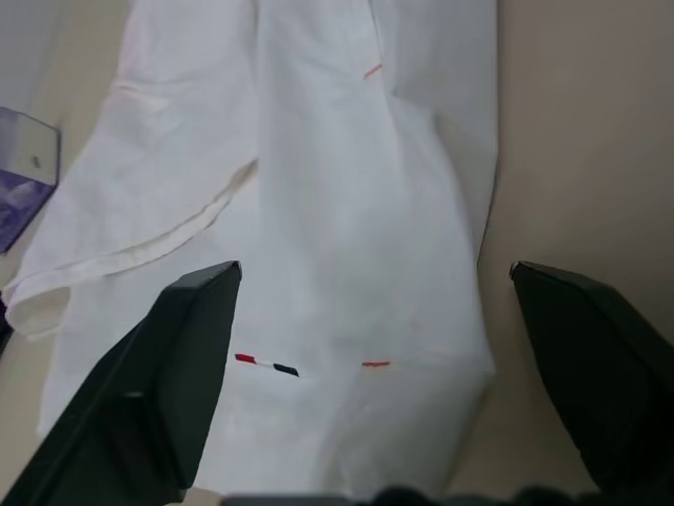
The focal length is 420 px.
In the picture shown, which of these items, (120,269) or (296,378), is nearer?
(296,378)

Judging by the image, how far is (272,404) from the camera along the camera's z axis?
0.463 feet

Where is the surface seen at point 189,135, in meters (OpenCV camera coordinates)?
(-0.087, -0.069, 0.240)

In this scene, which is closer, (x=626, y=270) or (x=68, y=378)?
(x=626, y=270)

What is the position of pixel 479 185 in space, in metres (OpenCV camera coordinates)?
(0.039, -0.019, 0.115)

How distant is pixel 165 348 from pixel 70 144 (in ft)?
1.443

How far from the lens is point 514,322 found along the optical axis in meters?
0.100

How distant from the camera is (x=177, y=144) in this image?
0.244 m

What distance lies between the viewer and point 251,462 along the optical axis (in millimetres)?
139

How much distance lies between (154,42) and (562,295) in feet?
1.091

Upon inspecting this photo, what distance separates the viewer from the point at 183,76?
0.893 ft

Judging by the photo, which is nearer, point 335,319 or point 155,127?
point 335,319

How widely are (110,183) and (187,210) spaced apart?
0.270ft

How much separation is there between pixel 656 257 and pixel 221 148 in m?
0.188

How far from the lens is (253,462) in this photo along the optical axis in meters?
0.139

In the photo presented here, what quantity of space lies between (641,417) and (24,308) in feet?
1.006

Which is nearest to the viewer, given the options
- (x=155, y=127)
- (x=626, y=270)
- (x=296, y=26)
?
(x=626, y=270)

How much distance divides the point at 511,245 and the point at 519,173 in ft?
0.067

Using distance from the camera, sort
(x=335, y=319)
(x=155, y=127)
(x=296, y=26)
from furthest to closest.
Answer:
1. (x=155, y=127)
2. (x=296, y=26)
3. (x=335, y=319)

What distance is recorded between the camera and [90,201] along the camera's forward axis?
0.258m

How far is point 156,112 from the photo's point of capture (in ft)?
0.897

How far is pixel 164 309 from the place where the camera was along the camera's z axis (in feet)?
0.233

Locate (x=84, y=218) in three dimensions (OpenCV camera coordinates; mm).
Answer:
(-157, -22, 253)
